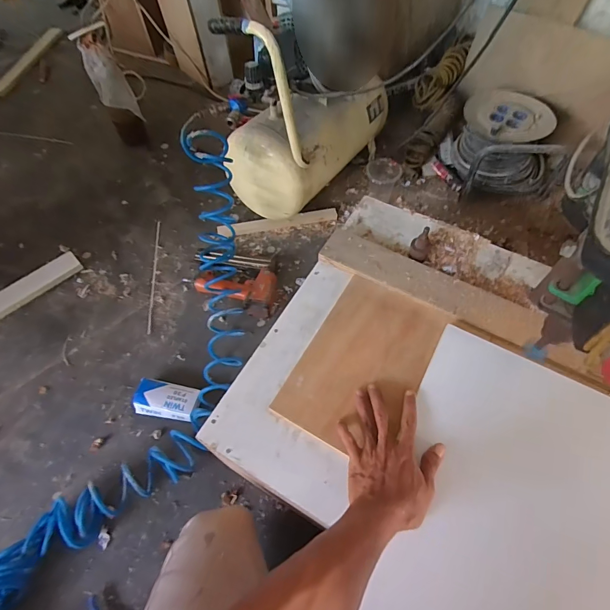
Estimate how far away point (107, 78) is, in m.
1.06
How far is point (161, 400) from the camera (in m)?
0.78
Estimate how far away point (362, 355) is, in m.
0.59
